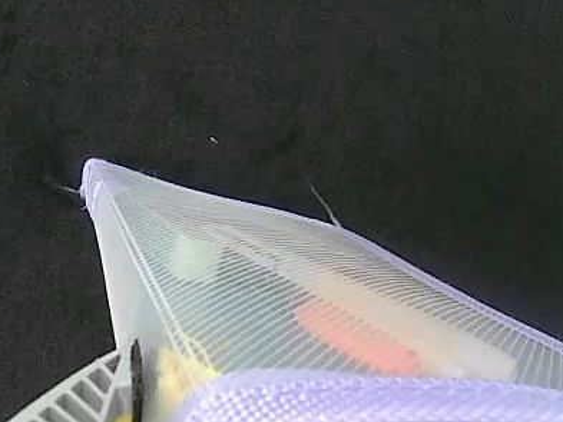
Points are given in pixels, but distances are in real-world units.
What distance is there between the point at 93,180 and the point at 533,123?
8.66 inches

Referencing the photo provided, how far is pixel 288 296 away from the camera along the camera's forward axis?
8.27 inches

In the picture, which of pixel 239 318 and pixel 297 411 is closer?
pixel 297 411

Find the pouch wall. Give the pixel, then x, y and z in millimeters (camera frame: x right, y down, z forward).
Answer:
(373, 394), at (15, 30, 107)

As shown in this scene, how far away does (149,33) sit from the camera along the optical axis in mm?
300

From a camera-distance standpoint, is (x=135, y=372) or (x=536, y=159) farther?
(x=536, y=159)

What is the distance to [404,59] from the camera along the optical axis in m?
0.332

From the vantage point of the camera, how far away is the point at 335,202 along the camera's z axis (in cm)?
31.7

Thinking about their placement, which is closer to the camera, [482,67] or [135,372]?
[135,372]

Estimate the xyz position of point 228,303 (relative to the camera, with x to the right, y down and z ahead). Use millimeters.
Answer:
(-15, 27, 187)

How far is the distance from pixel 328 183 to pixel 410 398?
0.695ft

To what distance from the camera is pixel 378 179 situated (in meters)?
0.323

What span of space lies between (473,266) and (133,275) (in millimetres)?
207

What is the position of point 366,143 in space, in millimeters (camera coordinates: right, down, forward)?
(40, -32, 323)

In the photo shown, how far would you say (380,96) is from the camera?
327 millimetres

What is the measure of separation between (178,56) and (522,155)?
177mm

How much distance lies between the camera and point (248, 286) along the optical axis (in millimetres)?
207

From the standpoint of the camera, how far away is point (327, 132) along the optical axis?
319 mm
